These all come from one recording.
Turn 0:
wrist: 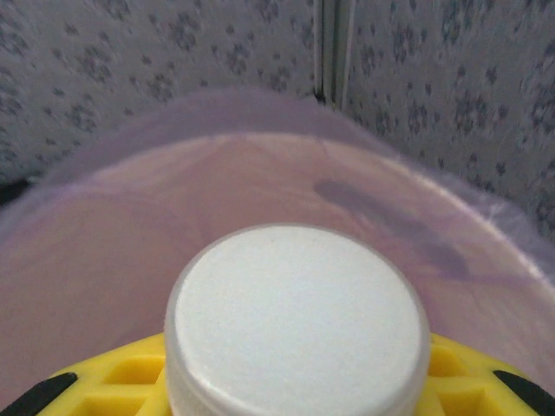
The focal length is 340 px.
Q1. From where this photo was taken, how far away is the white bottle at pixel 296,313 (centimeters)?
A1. ~6.1 cm

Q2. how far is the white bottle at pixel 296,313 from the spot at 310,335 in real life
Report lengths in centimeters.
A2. ~0.5 cm

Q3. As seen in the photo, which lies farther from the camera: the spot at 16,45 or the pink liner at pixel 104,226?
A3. the spot at 16,45

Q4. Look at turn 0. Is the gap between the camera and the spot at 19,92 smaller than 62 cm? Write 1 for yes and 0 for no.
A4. 1

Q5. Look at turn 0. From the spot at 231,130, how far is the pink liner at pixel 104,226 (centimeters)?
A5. ~8.3 cm

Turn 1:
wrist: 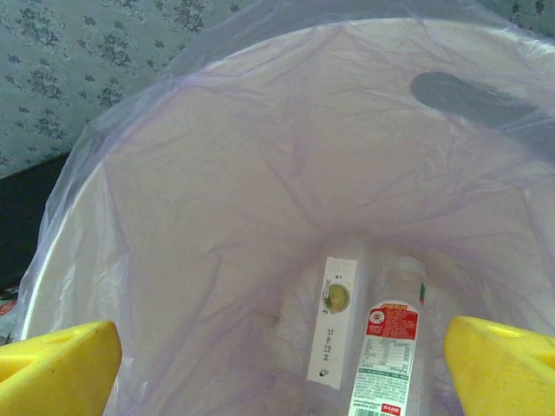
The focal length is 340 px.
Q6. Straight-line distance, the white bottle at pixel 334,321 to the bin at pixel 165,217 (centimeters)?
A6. ~20.0 cm

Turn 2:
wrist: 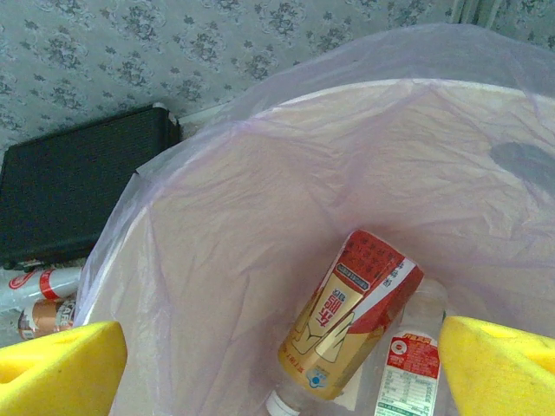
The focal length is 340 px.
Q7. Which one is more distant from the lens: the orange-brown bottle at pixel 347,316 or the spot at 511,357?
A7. the orange-brown bottle at pixel 347,316

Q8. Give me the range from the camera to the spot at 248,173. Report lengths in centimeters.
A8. ~18.5 cm

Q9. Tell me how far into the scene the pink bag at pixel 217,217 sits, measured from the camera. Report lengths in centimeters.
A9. ~19.9 cm

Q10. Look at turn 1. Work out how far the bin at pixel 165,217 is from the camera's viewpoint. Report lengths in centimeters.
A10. ~22.0 cm

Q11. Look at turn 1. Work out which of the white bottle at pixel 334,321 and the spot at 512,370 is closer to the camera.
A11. the spot at 512,370

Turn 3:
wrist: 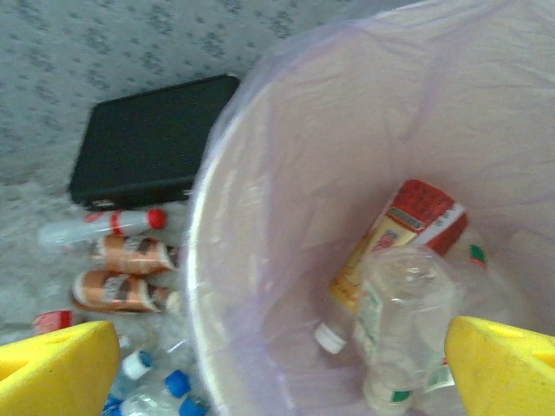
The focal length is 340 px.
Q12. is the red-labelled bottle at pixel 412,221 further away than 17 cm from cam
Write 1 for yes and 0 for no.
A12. 1

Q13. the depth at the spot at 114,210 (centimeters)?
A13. ~57.6 cm

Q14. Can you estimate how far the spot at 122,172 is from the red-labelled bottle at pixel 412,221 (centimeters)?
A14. ~44.3 cm

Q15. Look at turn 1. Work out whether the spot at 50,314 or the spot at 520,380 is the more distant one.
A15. the spot at 50,314

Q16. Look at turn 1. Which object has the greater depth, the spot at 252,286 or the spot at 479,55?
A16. the spot at 252,286

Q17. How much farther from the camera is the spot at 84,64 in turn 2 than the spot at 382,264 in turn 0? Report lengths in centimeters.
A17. 39.3 cm

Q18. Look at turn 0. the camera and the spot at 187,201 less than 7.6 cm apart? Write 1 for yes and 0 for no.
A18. 0

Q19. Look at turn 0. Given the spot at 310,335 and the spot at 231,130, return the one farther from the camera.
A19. the spot at 231,130

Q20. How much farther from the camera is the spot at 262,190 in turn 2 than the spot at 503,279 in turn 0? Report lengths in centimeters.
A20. 6.7 cm

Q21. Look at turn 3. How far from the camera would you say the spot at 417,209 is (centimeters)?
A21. ~31.1 cm

